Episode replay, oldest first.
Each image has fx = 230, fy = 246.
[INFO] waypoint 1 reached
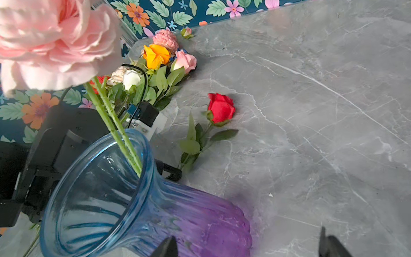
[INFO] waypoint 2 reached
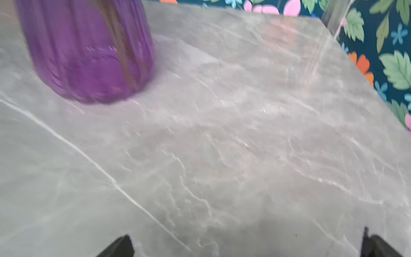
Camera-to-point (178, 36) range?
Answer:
That's 36.9 centimetres.
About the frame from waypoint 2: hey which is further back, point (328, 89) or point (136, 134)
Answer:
I think point (328, 89).
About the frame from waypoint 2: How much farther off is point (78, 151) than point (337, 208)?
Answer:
Point (78, 151) is 3.1 centimetres farther back.
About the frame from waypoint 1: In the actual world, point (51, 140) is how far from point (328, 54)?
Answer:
Somewhere around 45.1 centimetres.
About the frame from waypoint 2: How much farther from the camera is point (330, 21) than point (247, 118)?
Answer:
Point (330, 21) sits 19.6 centimetres further back.
